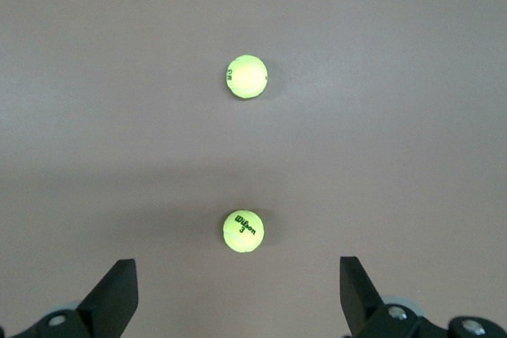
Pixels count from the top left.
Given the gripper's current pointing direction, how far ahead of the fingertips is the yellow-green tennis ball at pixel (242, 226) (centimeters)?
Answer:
Roughly 37.1 centimeters
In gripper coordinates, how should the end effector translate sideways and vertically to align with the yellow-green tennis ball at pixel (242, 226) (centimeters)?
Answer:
1.5 centimeters left; 12.4 centimeters down
